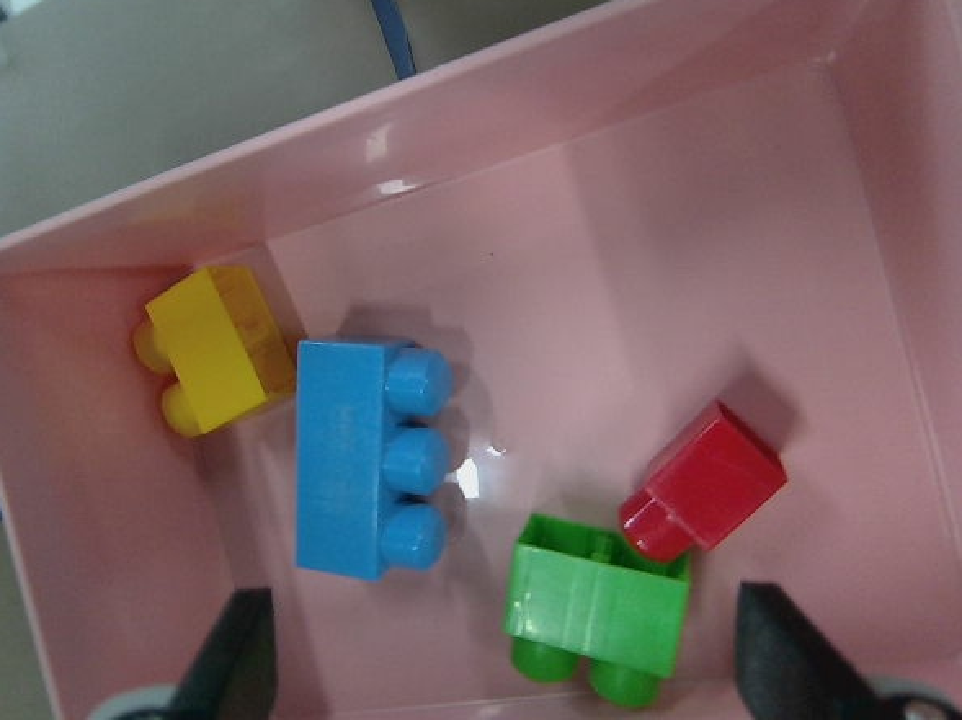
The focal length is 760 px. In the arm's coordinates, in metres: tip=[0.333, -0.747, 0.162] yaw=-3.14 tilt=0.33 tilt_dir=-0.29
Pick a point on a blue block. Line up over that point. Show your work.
Blue block: pixel (369, 462)
Where the gripper would land: (595, 462)
Gap right in the picture: about -0.083 m
Gap up in the picture: about 0.003 m
Picture right, in the arm's axes = (cos(yaw), sin(yaw)) = (cos(-3.14), sin(-3.14)) = (-1.000, -0.002)
Picture up, in the arm's axes = (-sin(yaw), cos(yaw)) = (0.002, -1.000)
Move = gap right * picture right + gap up * picture up = -0.083 * (-1.000, -0.002) + 0.003 * (0.002, -1.000) = (0.083, -0.003) m
New position = tip + move = (0.333, -0.747) + (0.083, -0.003) = (0.416, -0.750) m
Distance to move = sqrt(0.083^2 + (-0.003)^2) = 0.083 m
Lined up to begin with (within 0.02 m)? 0.083 >= 0.02, so no
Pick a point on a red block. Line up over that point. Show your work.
Red block: pixel (714, 474)
Where the gripper would land: (595, 462)
Gap right in the picture: about 0.045 m
Gap up in the picture: about 0.005 m
Picture right, in the arm's axes = (cos(yaw), sin(yaw)) = (cos(-3.14), sin(-3.14)) = (-1.000, -0.002)
Picture up, in the arm's axes = (-sin(yaw), cos(yaw)) = (0.002, -1.000)
Move = gap right * picture right + gap up * picture up = 0.045 * (-1.000, -0.002) + 0.005 * (0.002, -1.000) = (-0.045, -0.005) m
New position = tip + move = (0.333, -0.747) + (-0.045, -0.005) = (0.288, -0.752) m
Distance to move = sqrt((-0.045)^2 + (-0.005)^2) = 0.045 m
Lined up to begin with (within 0.02 m)? 0.045 >= 0.02, so no
